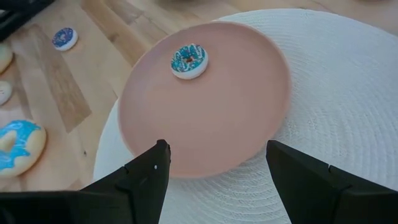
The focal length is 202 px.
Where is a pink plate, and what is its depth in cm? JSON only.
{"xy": [205, 105], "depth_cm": 23.4}
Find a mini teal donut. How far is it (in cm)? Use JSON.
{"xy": [188, 60], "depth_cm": 24.9}
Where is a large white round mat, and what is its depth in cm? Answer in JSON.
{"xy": [336, 93], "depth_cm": 20.1}
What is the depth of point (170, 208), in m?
0.20
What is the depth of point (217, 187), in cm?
19.7
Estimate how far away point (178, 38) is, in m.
0.27
